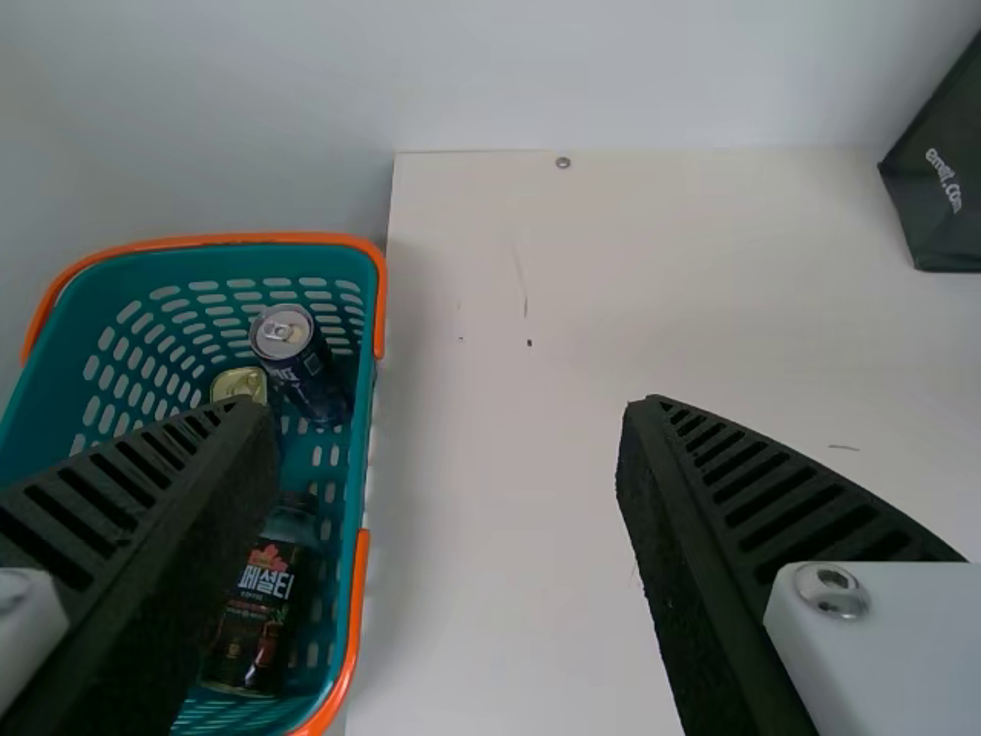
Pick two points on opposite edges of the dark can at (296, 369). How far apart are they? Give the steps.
Real span ≈ 5.3 cm
Endpoints: (274, 382), (329, 352)
Span in pixels = √((329 - 274)² + (382 - 352)²) = 63 px
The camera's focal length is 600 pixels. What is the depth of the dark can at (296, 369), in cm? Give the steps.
Distance = focal length · real span / span in pixels = 600 · 5.3 / 63 = 50.5 cm
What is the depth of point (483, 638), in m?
0.40
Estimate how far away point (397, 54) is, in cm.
51.2
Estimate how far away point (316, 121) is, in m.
0.57
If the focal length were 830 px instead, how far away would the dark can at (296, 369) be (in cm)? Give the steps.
Distance = focal length · real span / span in pixels = 830 · 5.3 / 63 = 69.8 cm
